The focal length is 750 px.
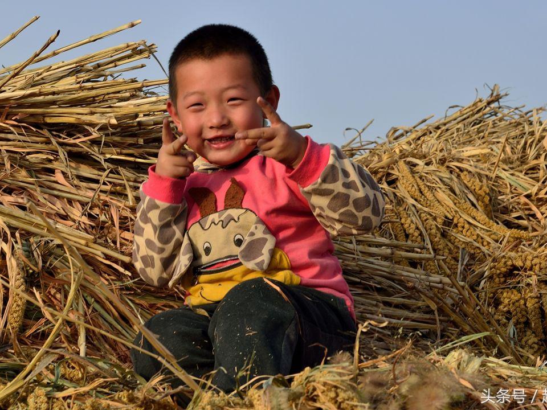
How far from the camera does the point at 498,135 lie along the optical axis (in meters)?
5.46

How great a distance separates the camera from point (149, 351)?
8.11ft

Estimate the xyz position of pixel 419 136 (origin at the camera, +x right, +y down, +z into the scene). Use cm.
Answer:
(112, -53, 578)

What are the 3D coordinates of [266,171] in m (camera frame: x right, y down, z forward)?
(-0.03, -0.12, 2.66)

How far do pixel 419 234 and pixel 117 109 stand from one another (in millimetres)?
1690

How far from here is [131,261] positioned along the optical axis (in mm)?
2908

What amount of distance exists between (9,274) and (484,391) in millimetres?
1734

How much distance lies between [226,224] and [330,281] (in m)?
0.41

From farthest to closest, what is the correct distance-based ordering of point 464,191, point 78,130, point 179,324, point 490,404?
point 464,191
point 78,130
point 179,324
point 490,404

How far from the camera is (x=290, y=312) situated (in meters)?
2.22

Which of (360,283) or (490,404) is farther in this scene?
(360,283)

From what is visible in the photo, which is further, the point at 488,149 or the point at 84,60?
the point at 488,149

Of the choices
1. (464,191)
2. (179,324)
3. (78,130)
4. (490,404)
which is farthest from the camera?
(464,191)

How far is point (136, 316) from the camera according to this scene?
9.23 ft

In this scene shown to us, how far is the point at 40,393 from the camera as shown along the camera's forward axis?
6.82 ft

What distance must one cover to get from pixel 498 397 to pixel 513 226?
107 inches

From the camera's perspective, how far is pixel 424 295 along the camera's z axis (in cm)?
341

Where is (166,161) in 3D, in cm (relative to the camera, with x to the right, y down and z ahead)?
(-37, -15, 256)

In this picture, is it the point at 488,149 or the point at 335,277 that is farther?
the point at 488,149

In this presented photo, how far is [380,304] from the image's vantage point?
3.32 m

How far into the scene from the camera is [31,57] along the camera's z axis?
11.1 feet

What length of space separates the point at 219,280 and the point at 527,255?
1920 millimetres

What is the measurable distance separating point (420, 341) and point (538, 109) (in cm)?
304
